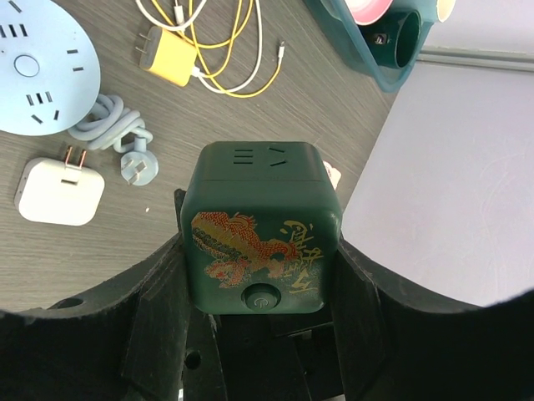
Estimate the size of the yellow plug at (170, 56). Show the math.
Physical size ≈ 4.9 cm
Opposite edges: (145, 45), (193, 67)
Size in the image = √((193 − 145)² + (67 − 45)²) = 53 px
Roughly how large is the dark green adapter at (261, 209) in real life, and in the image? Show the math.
Physical size ≈ 7.1 cm
Opposite edges: (261, 142), (261, 312)
Size in the image = 312 − 142 = 170 px
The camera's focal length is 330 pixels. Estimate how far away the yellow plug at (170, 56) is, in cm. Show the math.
Depth = focal length × physical size / size in the image = 330 × 4.9 / 53 = 30.5 cm
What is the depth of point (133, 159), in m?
0.329
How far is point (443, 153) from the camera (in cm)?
73.8
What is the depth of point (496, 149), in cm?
68.2
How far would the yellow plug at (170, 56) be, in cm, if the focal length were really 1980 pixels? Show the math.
Depth = focal length × physical size / size in the image = 1980 × 4.9 / 53 = 183.1 cm
